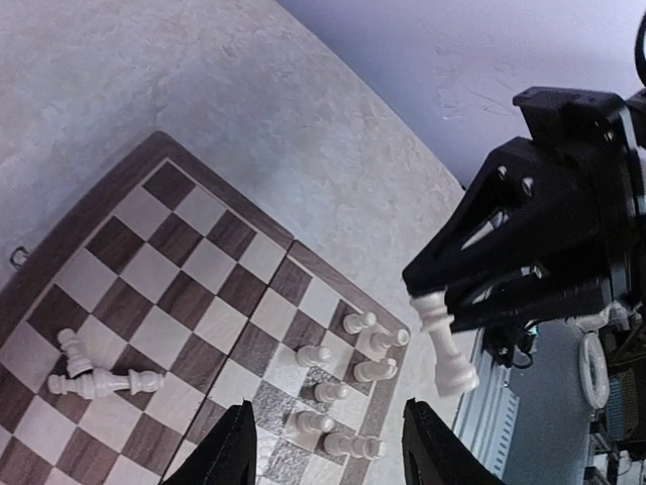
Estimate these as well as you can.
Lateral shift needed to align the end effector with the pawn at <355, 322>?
About 24 mm to the right.
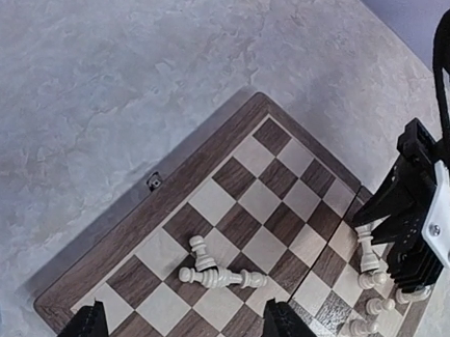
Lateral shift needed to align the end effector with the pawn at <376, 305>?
About 177 mm to the right.
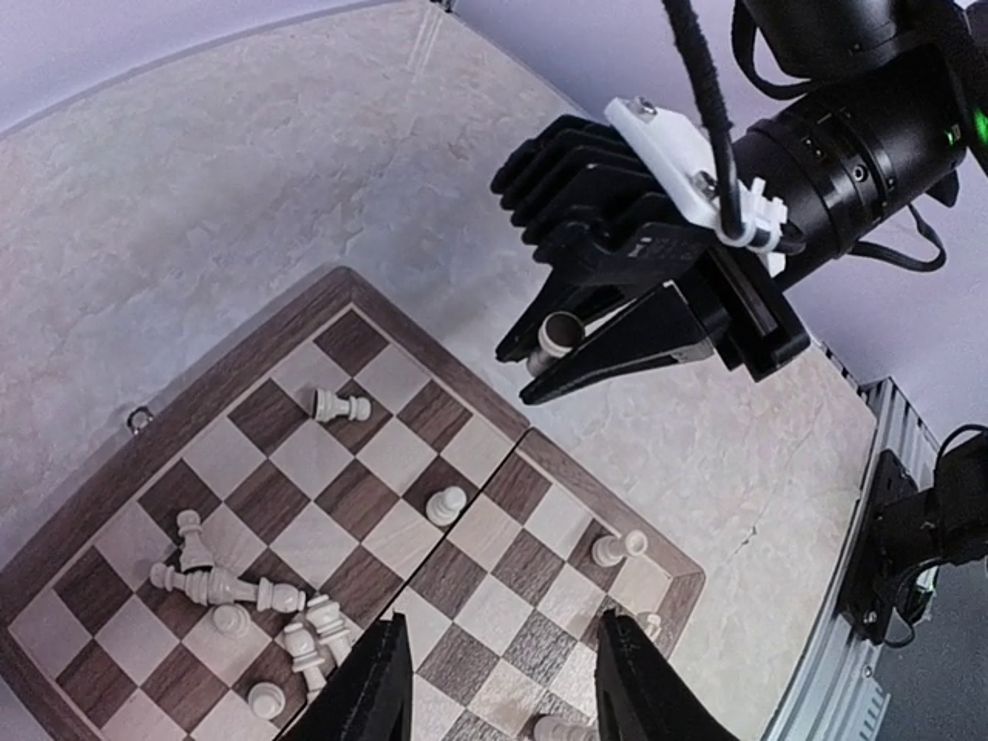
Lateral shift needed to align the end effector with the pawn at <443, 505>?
About 24 mm to the left.
